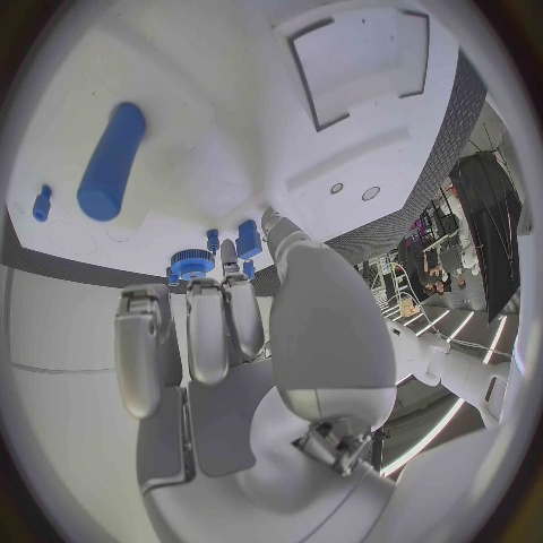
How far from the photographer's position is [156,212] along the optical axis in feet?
0.356

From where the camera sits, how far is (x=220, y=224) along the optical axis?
15.1 cm

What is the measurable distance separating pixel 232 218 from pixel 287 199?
0.183ft

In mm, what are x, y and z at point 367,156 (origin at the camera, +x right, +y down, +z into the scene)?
(83, -76, 96)

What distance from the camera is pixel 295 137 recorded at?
0.086m

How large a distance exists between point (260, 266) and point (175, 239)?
6.71 inches

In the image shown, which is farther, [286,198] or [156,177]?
[286,198]

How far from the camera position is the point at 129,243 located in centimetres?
12.8

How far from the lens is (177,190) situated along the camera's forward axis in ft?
0.325

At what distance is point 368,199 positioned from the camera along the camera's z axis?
5.83 inches

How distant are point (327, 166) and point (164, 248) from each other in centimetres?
18.4

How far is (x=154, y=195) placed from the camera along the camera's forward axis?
89mm

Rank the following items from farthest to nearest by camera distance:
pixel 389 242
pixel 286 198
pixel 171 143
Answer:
pixel 389 242, pixel 286 198, pixel 171 143

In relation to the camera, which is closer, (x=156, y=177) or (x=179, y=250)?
(x=156, y=177)

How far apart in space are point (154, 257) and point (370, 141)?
0.826ft

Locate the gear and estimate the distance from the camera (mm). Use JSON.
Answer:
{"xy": [192, 264], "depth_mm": 186}

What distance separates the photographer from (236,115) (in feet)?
0.222

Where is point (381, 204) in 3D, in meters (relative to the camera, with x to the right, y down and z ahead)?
(0.156, -0.074, 0.164)

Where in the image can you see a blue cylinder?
(111, 162)
